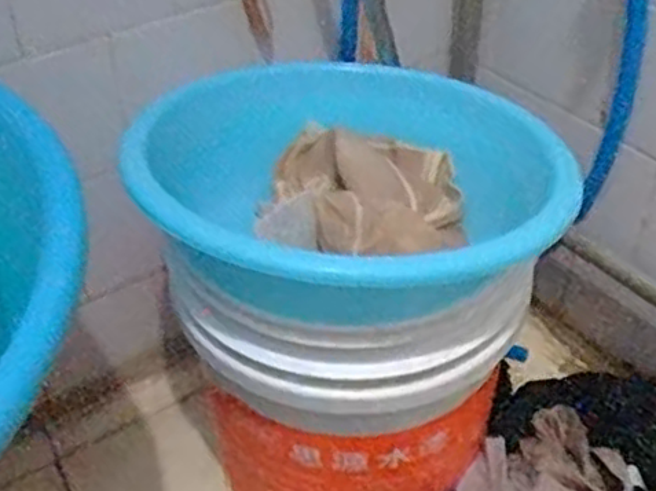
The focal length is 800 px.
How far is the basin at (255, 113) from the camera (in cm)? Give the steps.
Opposite edges: (121, 182), (581, 182)
Physical size ~ 36.7 cm
Size in pixels = 581 - 121 = 460 px
Distance from the camera = focal length * physical size / size in pixels = 800 * 36.7 / 460 = 63.8 cm
